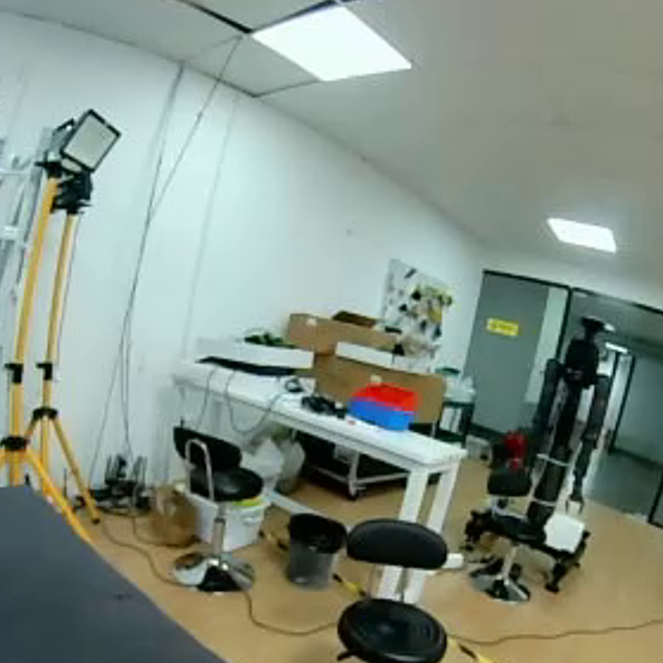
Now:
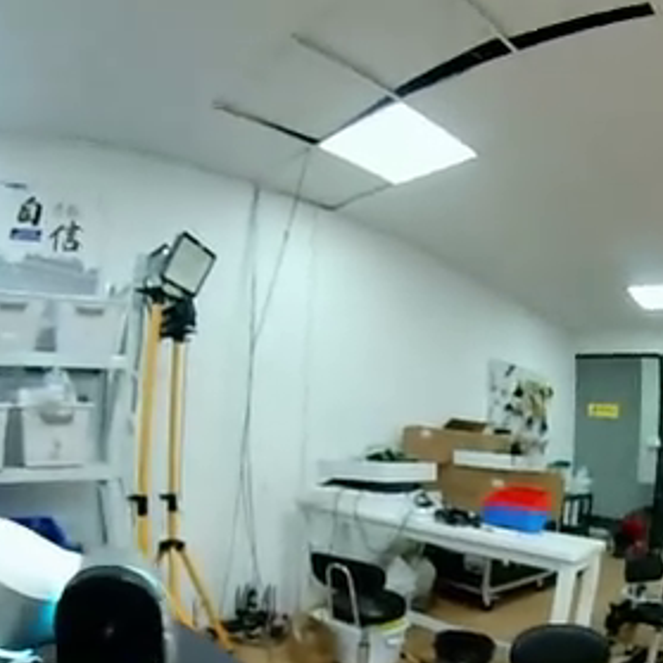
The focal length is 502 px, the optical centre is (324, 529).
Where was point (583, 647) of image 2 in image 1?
[425, 547]
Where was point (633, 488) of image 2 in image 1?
[518, 405]
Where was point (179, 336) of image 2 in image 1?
[73, 209]
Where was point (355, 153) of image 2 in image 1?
[286, 47]
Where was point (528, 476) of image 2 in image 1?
[407, 377]
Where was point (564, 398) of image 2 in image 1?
[463, 308]
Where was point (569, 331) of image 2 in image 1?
[480, 245]
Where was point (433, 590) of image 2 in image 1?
[300, 475]
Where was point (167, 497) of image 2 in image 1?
[44, 366]
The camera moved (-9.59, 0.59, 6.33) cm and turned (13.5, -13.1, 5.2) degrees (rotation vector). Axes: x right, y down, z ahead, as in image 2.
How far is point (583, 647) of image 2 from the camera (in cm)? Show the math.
Match in image 1: (425, 547)
Lens distortion: too large to triangulate
Depth ≈ 118.7 cm
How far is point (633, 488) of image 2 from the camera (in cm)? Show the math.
Match in image 1: (518, 405)
Lens distortion: too large to triangulate
Depth ≈ 392.4 cm
